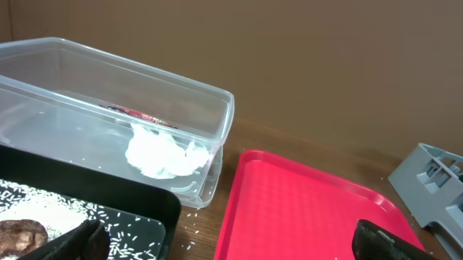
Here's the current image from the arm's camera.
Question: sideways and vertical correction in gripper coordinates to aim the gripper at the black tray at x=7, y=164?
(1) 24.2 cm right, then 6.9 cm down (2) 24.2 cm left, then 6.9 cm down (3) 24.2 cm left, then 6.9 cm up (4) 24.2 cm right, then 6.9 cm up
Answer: 2

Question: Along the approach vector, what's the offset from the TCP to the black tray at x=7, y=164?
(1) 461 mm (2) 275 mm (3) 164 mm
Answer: 3

